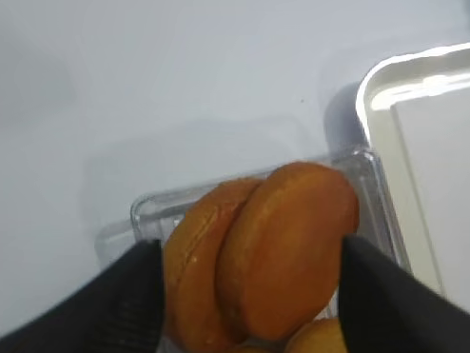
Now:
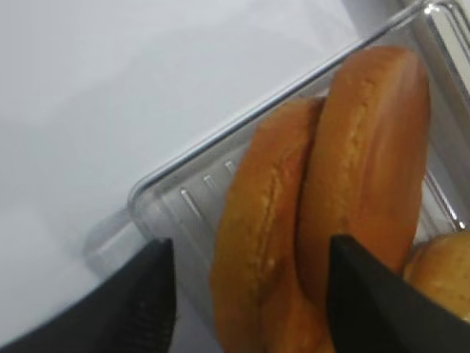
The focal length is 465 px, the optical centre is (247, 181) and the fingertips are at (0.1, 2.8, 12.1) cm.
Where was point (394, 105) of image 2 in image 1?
[310, 198]
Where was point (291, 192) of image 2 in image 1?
[223, 224]
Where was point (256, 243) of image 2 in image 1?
[188, 243]
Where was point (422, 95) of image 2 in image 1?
[346, 205]
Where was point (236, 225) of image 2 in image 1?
[182, 229]
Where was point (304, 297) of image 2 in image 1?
[215, 303]
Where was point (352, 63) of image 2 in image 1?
[289, 165]
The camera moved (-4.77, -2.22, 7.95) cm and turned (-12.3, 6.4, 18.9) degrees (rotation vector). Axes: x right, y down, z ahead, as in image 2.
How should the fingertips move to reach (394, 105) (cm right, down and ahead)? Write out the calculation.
Match in image 1: (310, 198)
Lens distortion: small
With the camera's turn undone = (310, 198) rotated by (12.3, -6.4, -18.9) degrees = (245, 86)
Shift in x = 245 - 394 = -149 px
Pixels from centre = 245 - 247 = -2 px
Depth = (focal length * move right - pixels from centre * move ahead) / shift = (465 * (-4.77) - (-2) * 7.95) / (-149) = (-2218.05 - (-15.9)) / (-149) = -2202.15 / (-149) = 14.8 cm
Right of the camera = (x - centre x) * depth / focal length = (394 - 247) * 14.8 / 465 = 4.7 cm
Down from the camera = (y - centre y) * depth / focal length = (105 - 181) * 14.8 / 465 = -2.4 cm
From the fingertips = (right, down, depth) - fingertips = (4.7, -2.4, 14.8) - (0.1, 2.8, 12.1) = (4.6, -5.2, 2.7) cm
Would closing now pinch that exact spot? no
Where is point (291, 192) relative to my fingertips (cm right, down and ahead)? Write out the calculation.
Match in image 1: (223, 224)
Lens distortion: small
With the camera's turn undone = (223, 224) rotated by (12.3, -6.4, -18.9) degrees = (170, 140)
Shift in x = 170 - 291 = -121 px
Pixels from centre = 170 - 247 = -77 px
Depth = (focal length * move right - pixels from centre * move ahead) / shift = (465 * (-4.77) - (-77) * 7.95) / (-121) = (-2218.05 - (-612.15)) / (-121) = -1605.9 / (-121) = 13.3 cm
Right of the camera = (x - centre x) * depth / focal length = (291 - 247) * 13.3 / 465 = 1.3 cm
Down from the camera = (y - centre y) * depth / focal length = (192 - 181) * 13.3 / 465 = 0.3 cm
From the fingertips = (right, down, depth) - fingertips = (1.3, 0.3, 13.3) - (0.1, 2.8, 12.1) = (1.2, -2.5, 1.2) cm
Would closing now pinch that exact spot? no
